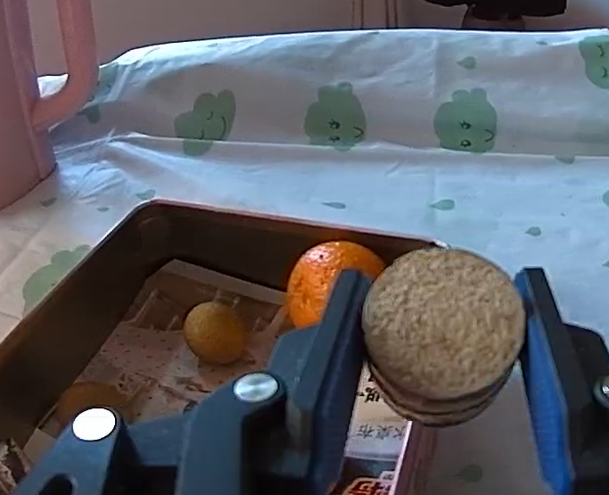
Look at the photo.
What's the spatial distance between point (202, 373) and point (573, 258)? In millimetres, please.
Answer:
188
Based on this photo, what's the distance between point (552, 116) and point (54, 438)? In millimetres, please.
Answer:
356
Tell me the distance from the camera to point (594, 467). In millimetres, please.
Answer:
66
What's the depth to point (552, 116)? In millimetres, please.
Answer:
344
